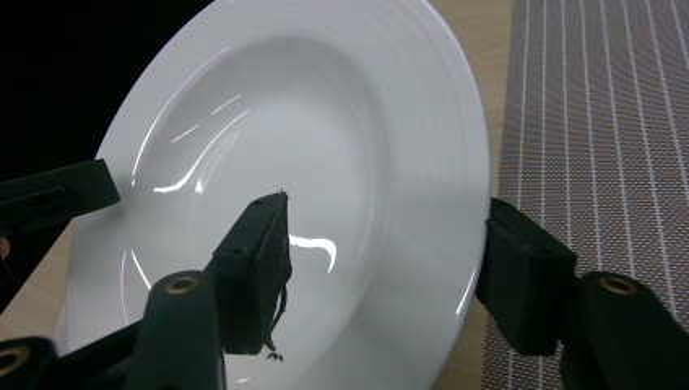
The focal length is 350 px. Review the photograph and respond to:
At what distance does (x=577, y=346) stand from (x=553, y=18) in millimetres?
307

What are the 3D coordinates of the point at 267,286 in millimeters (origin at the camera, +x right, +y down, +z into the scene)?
(-16, 20, 76)

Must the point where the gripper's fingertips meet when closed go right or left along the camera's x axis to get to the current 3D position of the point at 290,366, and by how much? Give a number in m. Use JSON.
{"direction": "left", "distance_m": 0.025}

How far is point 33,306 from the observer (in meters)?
0.371

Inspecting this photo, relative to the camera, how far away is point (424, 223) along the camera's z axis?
0.087 meters

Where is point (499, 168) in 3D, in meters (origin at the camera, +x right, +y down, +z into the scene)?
(0.102, -0.017, 0.231)

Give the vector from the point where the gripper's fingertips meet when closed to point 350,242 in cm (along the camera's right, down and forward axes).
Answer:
(-0.7, 1.1, 1.4)

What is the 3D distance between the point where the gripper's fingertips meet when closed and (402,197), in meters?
0.022

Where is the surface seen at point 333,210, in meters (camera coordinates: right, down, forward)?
(-0.004, 0.006, 0.142)

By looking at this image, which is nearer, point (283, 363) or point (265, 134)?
point (283, 363)

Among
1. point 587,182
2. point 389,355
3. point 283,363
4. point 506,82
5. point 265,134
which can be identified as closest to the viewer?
point 389,355

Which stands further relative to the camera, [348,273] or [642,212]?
[642,212]

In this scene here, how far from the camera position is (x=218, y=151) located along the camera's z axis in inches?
7.39

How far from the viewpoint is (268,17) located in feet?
0.529

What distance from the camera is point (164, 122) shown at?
18.8cm

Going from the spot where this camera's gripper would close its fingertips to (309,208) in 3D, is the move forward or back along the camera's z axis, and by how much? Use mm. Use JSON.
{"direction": "forward", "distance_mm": 42}

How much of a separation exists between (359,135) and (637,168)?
170mm

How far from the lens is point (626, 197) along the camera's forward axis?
7.44 inches

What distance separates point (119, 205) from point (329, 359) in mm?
154

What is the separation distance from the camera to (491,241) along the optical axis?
8.0cm

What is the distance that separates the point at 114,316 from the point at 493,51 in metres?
0.320

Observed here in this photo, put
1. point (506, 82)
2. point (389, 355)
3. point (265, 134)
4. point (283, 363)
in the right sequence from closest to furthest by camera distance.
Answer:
point (389, 355) < point (283, 363) < point (265, 134) < point (506, 82)

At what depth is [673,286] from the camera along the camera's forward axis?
0.160m

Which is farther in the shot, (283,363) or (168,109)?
(168,109)

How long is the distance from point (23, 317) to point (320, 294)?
0.418m

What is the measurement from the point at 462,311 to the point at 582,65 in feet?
0.827

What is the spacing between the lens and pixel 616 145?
20.7cm
